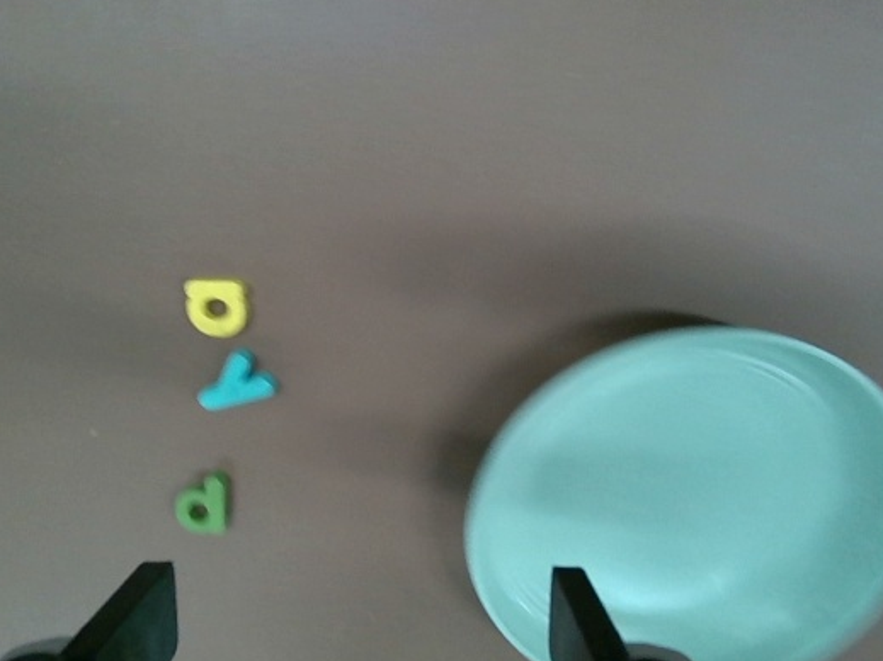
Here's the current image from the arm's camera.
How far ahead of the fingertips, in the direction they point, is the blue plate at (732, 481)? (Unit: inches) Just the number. 5.6
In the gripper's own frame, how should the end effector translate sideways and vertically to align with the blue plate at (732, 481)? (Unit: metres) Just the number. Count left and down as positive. -0.163, 0.022
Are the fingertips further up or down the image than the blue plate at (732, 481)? down
